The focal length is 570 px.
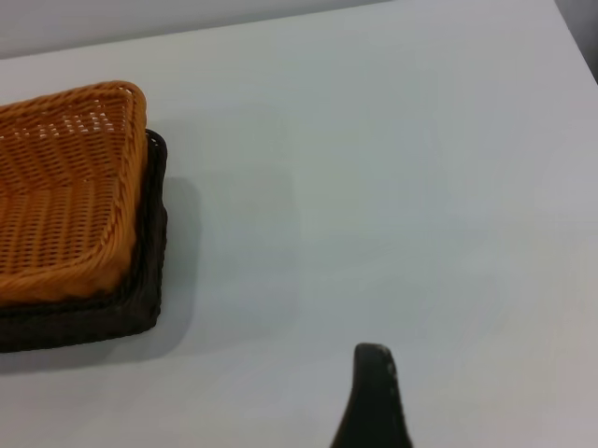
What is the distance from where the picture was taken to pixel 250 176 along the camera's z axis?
0.590 meters

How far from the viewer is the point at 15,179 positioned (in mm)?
580

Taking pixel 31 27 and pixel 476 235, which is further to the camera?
pixel 31 27

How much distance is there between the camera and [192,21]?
2.405 feet

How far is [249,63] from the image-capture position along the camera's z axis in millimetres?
676

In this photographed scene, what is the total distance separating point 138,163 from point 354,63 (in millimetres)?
306

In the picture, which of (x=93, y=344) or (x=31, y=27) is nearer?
(x=93, y=344)

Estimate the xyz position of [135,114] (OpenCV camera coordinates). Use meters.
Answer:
(-0.134, -0.097, 0.485)

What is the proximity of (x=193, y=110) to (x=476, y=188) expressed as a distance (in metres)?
0.321

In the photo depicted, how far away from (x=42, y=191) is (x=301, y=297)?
28.9 centimetres

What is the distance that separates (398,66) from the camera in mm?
644

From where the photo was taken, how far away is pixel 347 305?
505 millimetres

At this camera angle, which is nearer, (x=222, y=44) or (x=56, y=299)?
(x=56, y=299)

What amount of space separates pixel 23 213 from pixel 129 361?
0.194 metres

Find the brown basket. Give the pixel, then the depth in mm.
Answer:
(65, 197), 576 mm

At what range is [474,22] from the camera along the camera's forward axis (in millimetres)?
664

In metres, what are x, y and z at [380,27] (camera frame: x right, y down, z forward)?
(0.103, -0.240, 0.681)

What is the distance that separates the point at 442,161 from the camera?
1.871ft
